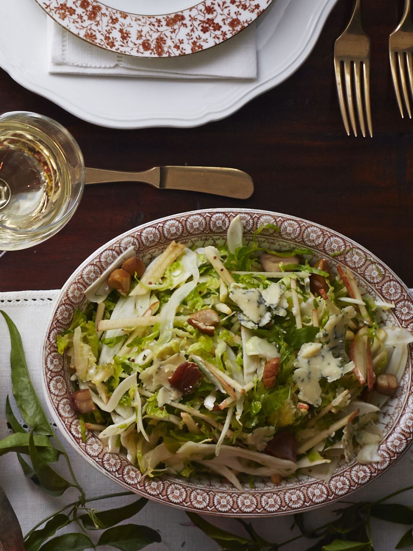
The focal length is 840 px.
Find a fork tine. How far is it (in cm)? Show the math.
Position in the image: (341, 95)
Edges: (335, 57), (347, 135)
Size in the image = sqrt((347 - 335)^2 + (135 - 57)^2) = 79 px
Real size: about 6.1 cm
Depth = focal length * real size / size in the image = 840 * 6.1 / 79 = 64.9 cm
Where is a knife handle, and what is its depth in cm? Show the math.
Position in the image: (123, 176)
Edges: (84, 176), (160, 176)
Size in the image = 160 - 84 = 76 px
Real size: about 5.6 cm
Depth = focal length * real size / size in the image = 840 * 5.6 / 76 = 61.9 cm
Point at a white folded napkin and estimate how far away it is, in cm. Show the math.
Position in the image: (123, 65)
Edges: (47, 55), (255, 62)
Size in the image = sqrt((255 - 47)^2 + (62 - 55)^2) = 208 px
Real size: about 15.2 cm
Depth = focal length * real size / size in the image = 840 * 15.2 / 208 = 61.4 cm
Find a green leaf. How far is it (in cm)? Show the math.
Position in the image: (113, 515)
Edges: (83, 525), (147, 502)
Size in the image = sqrt((147 - 83)^2 + (525 - 502)^2) = 68 px
Real size: about 4.8 cm
Depth = focal length * real size / size in the image = 840 * 4.8 / 68 = 59.3 cm
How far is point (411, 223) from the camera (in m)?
0.65
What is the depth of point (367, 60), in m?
0.64
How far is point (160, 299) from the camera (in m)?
0.59
